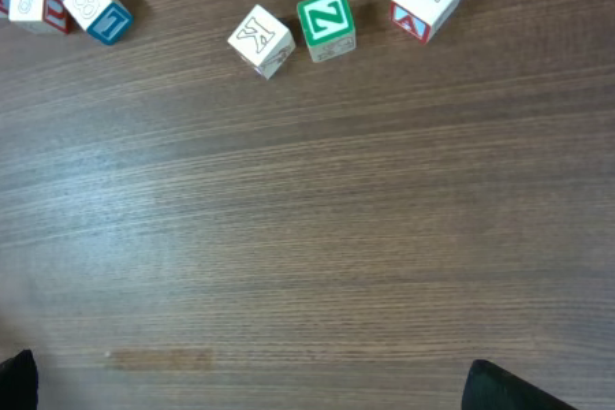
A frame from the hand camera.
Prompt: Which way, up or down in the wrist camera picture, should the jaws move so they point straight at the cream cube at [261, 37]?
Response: up

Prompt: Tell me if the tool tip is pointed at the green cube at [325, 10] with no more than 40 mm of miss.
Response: nope

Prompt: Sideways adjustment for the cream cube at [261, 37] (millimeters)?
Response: 6 mm right

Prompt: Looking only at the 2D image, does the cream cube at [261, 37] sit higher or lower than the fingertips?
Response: higher

